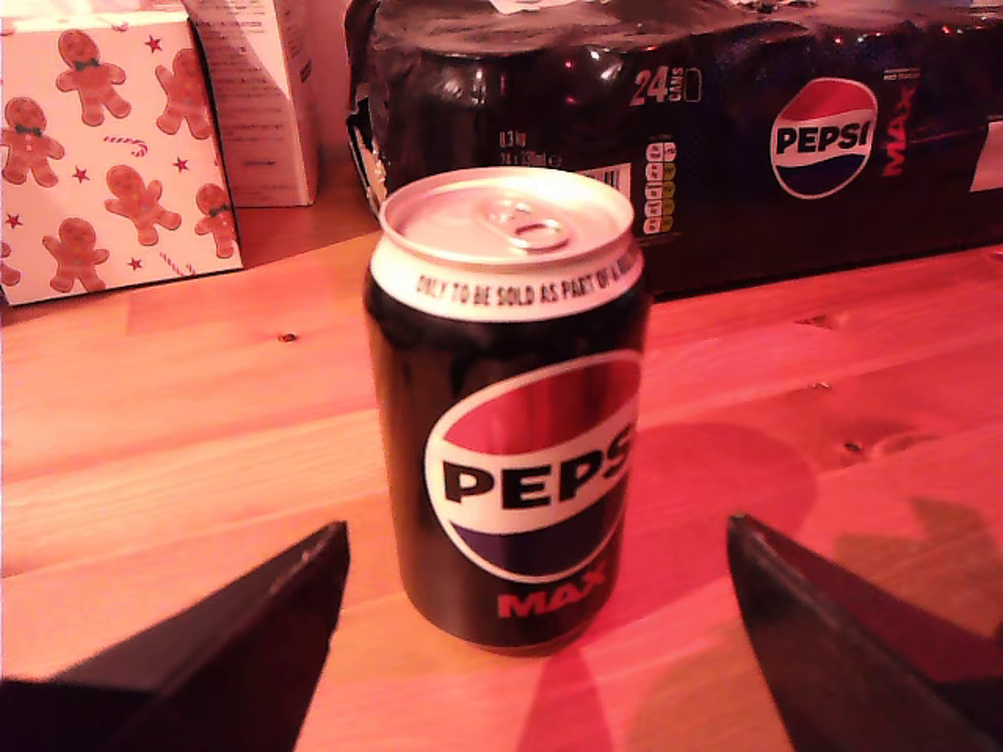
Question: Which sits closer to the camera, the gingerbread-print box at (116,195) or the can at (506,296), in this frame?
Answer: The can.

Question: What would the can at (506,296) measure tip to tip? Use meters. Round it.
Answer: 0.12m.

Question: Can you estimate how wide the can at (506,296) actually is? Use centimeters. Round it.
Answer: 6cm.

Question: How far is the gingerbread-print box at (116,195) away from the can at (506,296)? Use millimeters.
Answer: 293mm.

